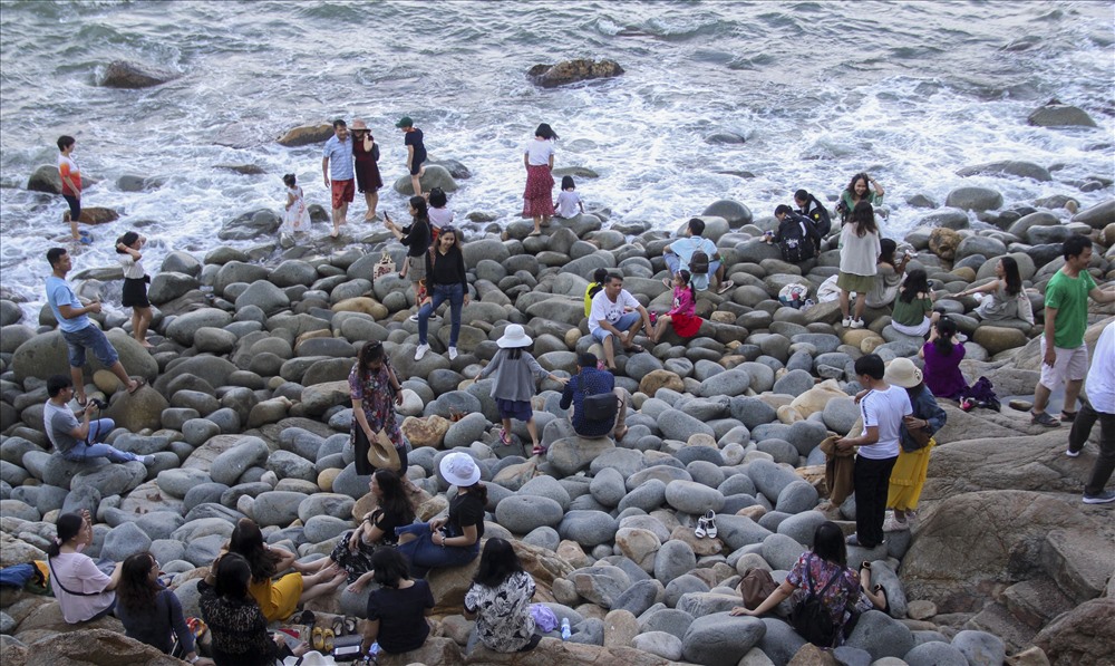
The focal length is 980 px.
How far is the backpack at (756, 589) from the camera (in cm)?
678.9
